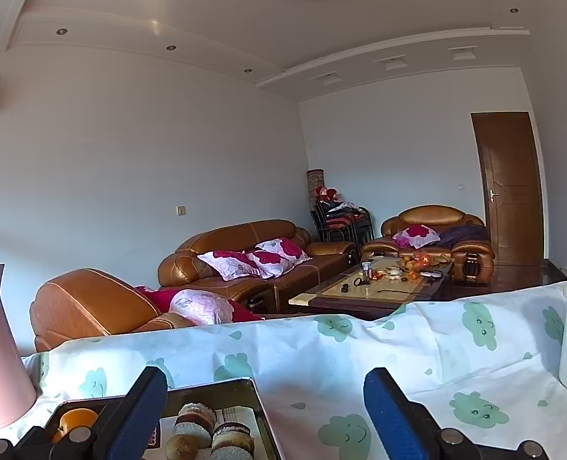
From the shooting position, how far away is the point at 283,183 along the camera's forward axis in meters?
4.289

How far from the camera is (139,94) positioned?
2.644 meters

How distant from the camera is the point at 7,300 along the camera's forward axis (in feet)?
5.011

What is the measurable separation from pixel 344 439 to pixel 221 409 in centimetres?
12.3

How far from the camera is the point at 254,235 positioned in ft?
10.814

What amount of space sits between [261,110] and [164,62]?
1.588 meters

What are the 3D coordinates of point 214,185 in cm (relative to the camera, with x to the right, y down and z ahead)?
(-73.6, -49.3, 330.0)

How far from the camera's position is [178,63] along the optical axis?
304.8cm

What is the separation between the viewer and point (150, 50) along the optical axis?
264.7cm

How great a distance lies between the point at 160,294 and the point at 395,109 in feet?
13.339

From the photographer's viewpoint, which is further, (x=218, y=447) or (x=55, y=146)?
(x=55, y=146)

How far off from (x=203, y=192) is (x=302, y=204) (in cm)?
178.9

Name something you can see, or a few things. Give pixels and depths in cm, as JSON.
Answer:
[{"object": "brown fruit", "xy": [182, 449], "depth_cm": 19.2}, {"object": "cakes", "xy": [233, 449], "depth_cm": 18.0}]

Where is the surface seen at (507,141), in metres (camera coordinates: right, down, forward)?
(3.025, -1.362, 3.323)

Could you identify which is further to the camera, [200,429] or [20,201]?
[20,201]

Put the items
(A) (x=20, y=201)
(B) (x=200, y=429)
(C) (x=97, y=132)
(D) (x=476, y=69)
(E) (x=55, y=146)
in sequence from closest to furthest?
(B) (x=200, y=429) → (A) (x=20, y=201) → (E) (x=55, y=146) → (C) (x=97, y=132) → (D) (x=476, y=69)

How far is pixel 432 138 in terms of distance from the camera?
12.730ft

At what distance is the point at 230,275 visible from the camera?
2.388 meters
